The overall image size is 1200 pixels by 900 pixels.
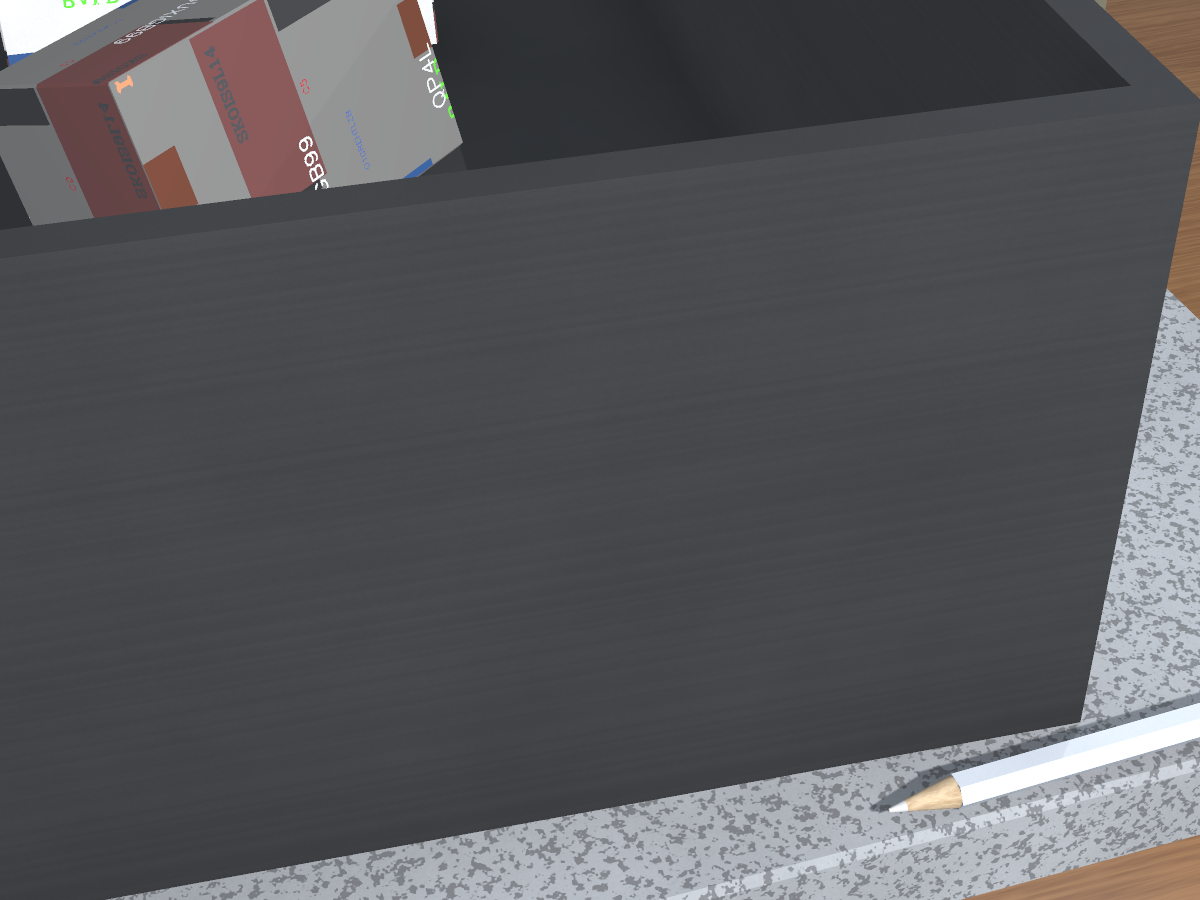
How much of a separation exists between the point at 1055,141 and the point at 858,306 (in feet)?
0.159

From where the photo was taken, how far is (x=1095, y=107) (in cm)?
33.2

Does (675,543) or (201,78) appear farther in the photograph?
(201,78)

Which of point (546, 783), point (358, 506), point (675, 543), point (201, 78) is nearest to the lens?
point (358, 506)

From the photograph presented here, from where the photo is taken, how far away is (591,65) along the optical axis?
0.733 meters

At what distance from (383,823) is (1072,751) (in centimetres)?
16.4

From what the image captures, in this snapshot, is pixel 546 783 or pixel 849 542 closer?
pixel 849 542

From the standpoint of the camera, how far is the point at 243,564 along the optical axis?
1.154 feet

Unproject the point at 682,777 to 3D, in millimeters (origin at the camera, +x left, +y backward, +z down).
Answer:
(-20, -418, 78)

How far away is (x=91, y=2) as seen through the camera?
0.684 metres

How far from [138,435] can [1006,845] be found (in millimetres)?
229

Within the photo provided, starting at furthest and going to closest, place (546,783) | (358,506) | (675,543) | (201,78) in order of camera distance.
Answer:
(201,78), (546,783), (675,543), (358,506)

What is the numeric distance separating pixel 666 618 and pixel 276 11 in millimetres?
236

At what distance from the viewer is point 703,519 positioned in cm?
37.0

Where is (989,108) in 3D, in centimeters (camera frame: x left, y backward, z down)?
(-7.4, -33.3, -6.5)

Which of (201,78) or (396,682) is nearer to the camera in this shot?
(396,682)

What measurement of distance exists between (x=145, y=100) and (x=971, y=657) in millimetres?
265

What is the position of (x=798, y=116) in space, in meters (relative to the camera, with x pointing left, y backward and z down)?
(-0.064, -0.566, -0.108)

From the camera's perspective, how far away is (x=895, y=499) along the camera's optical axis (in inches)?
14.87

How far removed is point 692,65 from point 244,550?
0.409 metres

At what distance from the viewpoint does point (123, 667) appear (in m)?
0.362

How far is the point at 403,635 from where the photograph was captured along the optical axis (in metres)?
0.372

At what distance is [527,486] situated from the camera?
1.164ft
